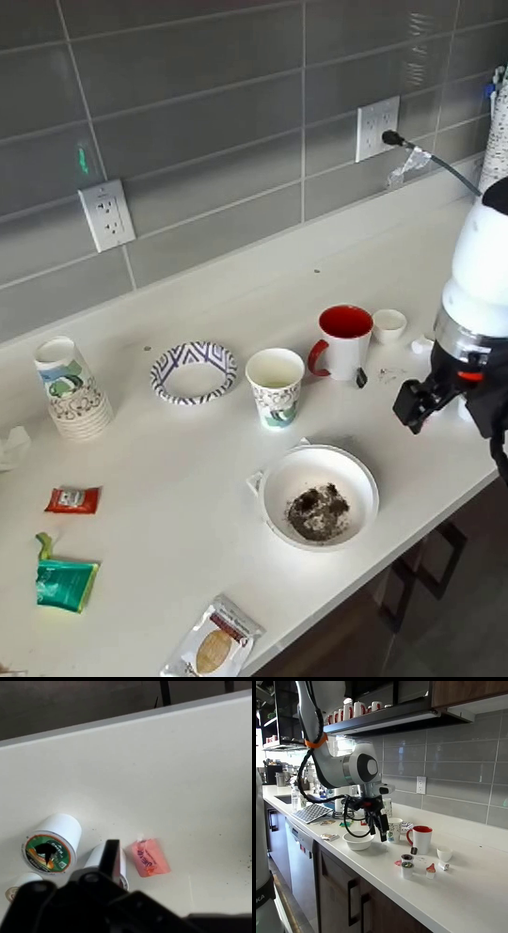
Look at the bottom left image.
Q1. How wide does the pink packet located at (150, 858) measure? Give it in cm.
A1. 3.1

